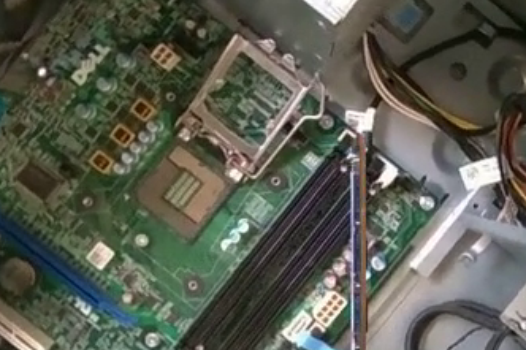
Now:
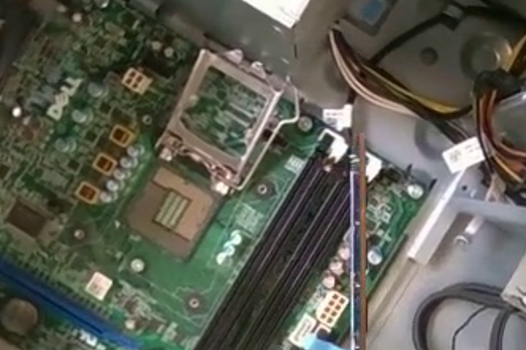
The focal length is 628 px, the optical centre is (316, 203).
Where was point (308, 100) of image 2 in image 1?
[332, 99]
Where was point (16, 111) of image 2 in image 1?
[41, 71]
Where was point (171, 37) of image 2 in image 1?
[206, 18]
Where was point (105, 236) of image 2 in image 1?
[113, 207]
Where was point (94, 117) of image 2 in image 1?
[117, 88]
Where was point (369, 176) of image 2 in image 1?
[384, 182]
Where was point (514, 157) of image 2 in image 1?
out of view
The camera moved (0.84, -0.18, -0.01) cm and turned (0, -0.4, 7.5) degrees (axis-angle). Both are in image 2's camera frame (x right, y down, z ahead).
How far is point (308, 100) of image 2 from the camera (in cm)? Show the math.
Same point in image 1: (332, 99)
Lens distortion: small
With the camera's turn undone = (332, 99) rotated by (0, 0.4, -7.5) degrees = (323, 98)
Disparity in x = 323 − 308 = 15 px
Pixels from centre = 323 − 316 = 7 px
Depth = (focal length × move right − pixels from centre × move ahead) / disparity = (628 × 0.84 − 7 × (-0.01)) / 15 = (527.52 − (-0.07)) / 15 = 527.59 / 15 = 35.2 cm
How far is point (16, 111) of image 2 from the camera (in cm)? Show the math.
Same point in image 1: (41, 71)
Lens distortion: small
With the camera's turn undone = (41, 71) rotated by (0, 0.4, -7.5) degrees = (31, 108)
Disparity in x = 31 − 16 = 15 px
Pixels from centre = 31 − 316 = -285 px
Depth = (focal length × move right − pixels from centre × move ahead) / disparity = (628 × 0.84 − (-285) × (-0.01)) / 15 = (527.52 − 2.85) / 15 = 524.67 / 15 = 35.0 cm
